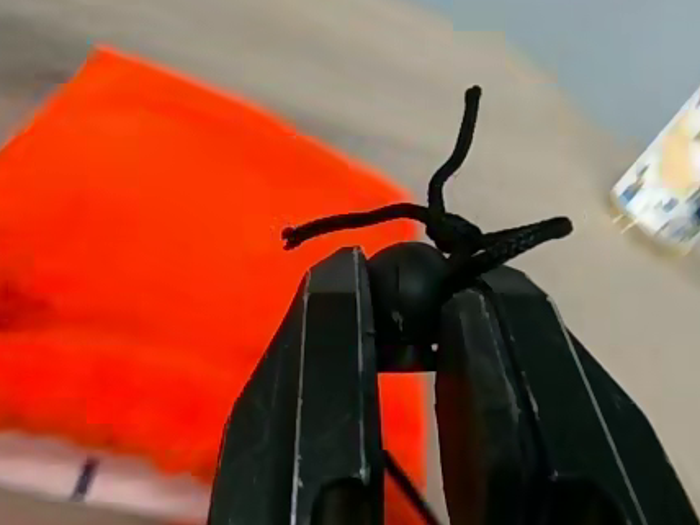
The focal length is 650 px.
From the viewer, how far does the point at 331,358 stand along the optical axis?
7.1 centimetres

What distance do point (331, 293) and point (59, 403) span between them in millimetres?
89

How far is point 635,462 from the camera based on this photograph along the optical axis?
0.207 feet

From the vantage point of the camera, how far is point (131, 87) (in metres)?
0.24

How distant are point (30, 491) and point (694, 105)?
16.58 inches

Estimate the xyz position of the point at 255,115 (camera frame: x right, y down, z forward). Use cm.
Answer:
(-4.0, -6.2, 26.9)

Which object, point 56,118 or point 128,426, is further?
point 56,118

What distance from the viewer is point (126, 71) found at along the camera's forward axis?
25.0 centimetres

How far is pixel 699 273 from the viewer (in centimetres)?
46.4

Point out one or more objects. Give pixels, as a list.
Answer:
- drawstring cord (440,223)

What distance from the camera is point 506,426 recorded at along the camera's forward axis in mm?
66

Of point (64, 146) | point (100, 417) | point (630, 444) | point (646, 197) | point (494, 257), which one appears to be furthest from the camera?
point (646, 197)

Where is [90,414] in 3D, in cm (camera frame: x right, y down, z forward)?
(-5.7, 3.3, 14.3)

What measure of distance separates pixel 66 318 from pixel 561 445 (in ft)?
0.41

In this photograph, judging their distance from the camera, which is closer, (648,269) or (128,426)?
(128,426)

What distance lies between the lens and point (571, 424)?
65mm

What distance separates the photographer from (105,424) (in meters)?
0.14

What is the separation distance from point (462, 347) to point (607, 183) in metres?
0.49
